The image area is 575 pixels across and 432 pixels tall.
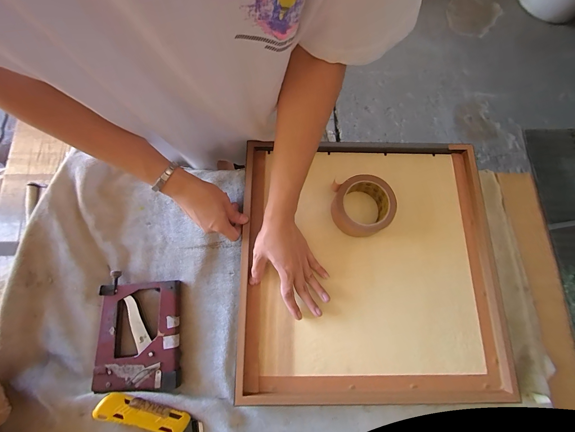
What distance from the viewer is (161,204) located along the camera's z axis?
49.5cm

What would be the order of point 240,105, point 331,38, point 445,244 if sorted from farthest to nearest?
point 445,244 → point 240,105 → point 331,38

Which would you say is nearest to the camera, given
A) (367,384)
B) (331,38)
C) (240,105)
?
(331,38)

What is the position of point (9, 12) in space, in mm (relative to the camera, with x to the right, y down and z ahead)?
(-191, -139, 181)

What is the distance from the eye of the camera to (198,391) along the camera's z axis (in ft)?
1.38

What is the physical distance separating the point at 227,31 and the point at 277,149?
0.16 metres

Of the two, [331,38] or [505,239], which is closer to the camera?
[331,38]

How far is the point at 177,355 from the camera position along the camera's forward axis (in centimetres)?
43.0

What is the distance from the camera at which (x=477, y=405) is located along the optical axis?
42.5cm

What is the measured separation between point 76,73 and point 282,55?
0.20m

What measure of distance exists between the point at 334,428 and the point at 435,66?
1.79m

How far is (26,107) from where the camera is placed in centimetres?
29.0

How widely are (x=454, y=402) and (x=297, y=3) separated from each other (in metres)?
0.58

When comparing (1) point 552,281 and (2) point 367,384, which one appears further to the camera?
(1) point 552,281

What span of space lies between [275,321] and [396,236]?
26.9 cm

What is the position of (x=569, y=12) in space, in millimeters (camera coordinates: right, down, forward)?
(1627, -1174, 1533)

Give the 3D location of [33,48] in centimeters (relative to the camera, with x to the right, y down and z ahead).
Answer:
(-20.2, -13.3, 21.1)

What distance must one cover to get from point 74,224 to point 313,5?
50.0cm

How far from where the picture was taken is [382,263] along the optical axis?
484 mm

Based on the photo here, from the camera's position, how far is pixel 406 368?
1.413ft

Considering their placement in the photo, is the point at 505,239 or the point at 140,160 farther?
the point at 505,239

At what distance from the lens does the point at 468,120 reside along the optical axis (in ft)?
4.83

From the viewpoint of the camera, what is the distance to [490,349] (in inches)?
17.67
